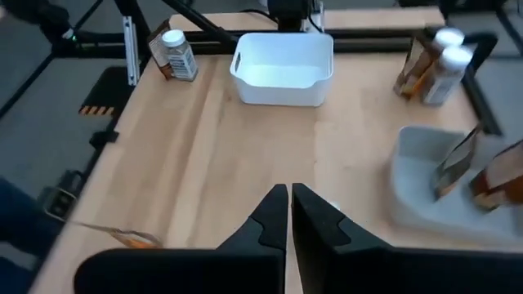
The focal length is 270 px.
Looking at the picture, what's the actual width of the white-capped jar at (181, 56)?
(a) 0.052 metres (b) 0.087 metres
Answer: a
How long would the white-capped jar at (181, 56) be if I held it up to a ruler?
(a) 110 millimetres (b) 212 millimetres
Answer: a
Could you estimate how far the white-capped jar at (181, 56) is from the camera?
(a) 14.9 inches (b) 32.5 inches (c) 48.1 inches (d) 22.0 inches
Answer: d
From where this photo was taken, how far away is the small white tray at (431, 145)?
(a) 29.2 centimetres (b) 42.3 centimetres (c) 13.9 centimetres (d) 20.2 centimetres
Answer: b
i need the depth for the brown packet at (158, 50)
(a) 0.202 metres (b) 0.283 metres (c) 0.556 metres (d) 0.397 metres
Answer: c
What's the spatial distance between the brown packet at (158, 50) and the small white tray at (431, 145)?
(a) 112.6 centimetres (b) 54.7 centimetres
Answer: b
